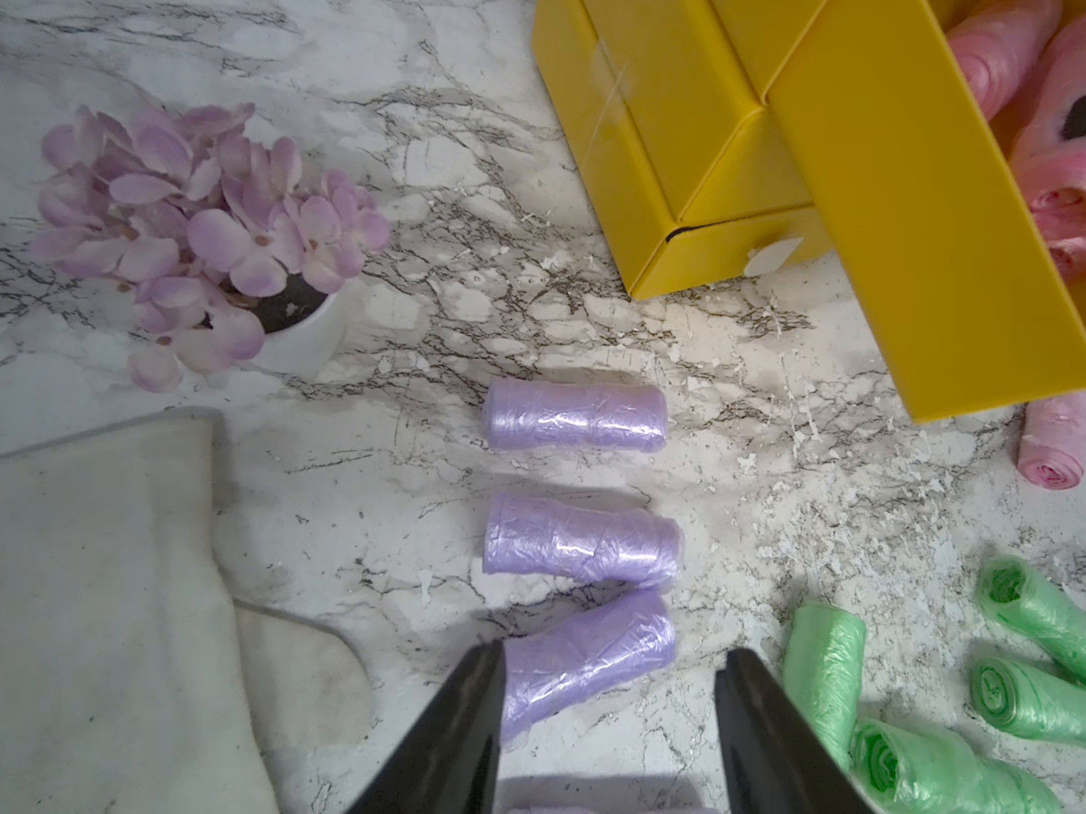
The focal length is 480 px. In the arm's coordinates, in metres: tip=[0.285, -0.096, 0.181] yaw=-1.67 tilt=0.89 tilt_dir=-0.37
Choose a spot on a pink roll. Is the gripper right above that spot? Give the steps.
Pink roll: at (1053, 446)
Spot straight below the gripper: (503, 626)
Gap right in the picture ≈ 0.398 m
Gap up in the picture ≈ 0.112 m
Picture right, in the arm's axes = (cos(yaw), sin(yaw)) = (cos(-1.67), sin(-1.67)) = (-0.099, -0.995)
Picture up, in the arm's axes = (-sin(yaw), cos(yaw)) = (0.995, -0.099)
Move = gap right × picture right + gap up × picture up = 0.398 × (-0.099, -0.995) + 0.112 × (0.995, -0.099) = (0.072, -0.407) m
Goal = tip + move = (0.285, -0.096) + (0.072, -0.407) = (0.357, -0.503) m
Distance to move = √(0.072² + (-0.407)²) = 0.413 m
Lined up (within 0.02 m)? 0.413 ≥ 0.02, so no
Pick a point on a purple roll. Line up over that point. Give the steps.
Purple roll: at (535, 414)
Spot straight below the gripper: (503, 626)
Gap right in the picture ≈ 0.006 m
Gap up in the picture ≈ 0.096 m
Picture right, in the arm's axes = (cos(yaw), sin(yaw)) = (cos(-1.67), sin(-1.67)) = (-0.099, -0.995)
Picture up, in the arm's axes = (-sin(yaw), cos(yaw)) = (0.995, -0.099)
Move = gap right × picture right + gap up × picture up = 0.006 × (-0.099, -0.995) + 0.096 × (0.995, -0.099) = (0.095, -0.015) m
Goal = tip + move = (0.285, -0.096) + (0.095, -0.015) = (0.380, -0.111) m
Distance to move = √(0.095² + (-0.015)²) = 0.096 m
Lined up before moving (within 0.02 m)? 0.096 ≥ 0.02, so no
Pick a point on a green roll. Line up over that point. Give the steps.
Green roll: at (1020, 598)
Spot straight below the gripper: (503, 626)
Gap right in the picture ≈ 0.326 m
Gap up in the picture ≈ 0.012 m
Picture right, in the arm's axes = (cos(yaw), sin(yaw)) = (cos(-1.67), sin(-1.67)) = (-0.099, -0.995)
Picture up, in the arm's axes = (-sin(yaw), cos(yaw)) = (0.995, -0.099)
Move = gap right × picture right + gap up × picture up = 0.326 × (-0.099, -0.995) + 0.012 × (0.995, -0.099) = (-0.020, -0.326) m
Goal = tip + move = (0.285, -0.096) + (-0.020, -0.326) = (0.265, -0.422) m
Distance to move = √((-0.020)² + (-0.326)²) = 0.327 m
Lined up before moving (within 0.02 m)? 0.327 ≥ 0.02, so no
